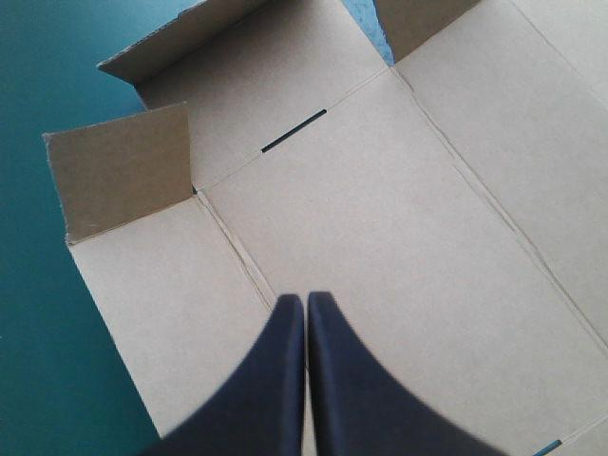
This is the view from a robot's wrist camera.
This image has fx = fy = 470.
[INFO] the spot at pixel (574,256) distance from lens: 13 inches
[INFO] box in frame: true
